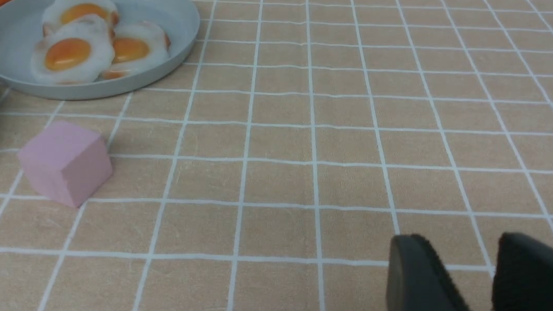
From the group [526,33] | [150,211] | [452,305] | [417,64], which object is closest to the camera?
[452,305]

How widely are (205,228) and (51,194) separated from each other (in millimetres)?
98

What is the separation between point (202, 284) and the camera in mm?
255

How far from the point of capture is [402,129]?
35.7cm

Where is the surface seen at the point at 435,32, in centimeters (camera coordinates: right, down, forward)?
(15.6, -12.1, 46.6)

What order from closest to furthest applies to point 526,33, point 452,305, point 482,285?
1. point 452,305
2. point 482,285
3. point 526,33

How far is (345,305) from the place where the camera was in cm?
25.0

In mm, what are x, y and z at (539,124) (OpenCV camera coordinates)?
(202, -24, 365)

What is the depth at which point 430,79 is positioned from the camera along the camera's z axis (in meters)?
0.407

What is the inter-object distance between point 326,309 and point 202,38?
0.290m

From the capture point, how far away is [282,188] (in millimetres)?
309

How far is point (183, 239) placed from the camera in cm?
27.5

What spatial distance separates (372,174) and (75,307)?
19.7 cm

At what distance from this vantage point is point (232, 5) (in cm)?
49.3

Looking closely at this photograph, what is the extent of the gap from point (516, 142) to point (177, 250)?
0.255 metres

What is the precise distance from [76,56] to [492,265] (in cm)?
34.3

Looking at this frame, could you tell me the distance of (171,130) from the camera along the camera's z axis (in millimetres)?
345

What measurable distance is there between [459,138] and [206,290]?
21.6 centimetres

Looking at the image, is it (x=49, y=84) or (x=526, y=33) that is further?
(x=526, y=33)

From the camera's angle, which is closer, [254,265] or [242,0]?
[254,265]

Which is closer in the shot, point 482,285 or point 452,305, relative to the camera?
point 452,305

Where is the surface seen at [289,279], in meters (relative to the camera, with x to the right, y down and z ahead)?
(0.007, 0.068, 0.260)

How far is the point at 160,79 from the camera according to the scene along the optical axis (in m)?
0.393
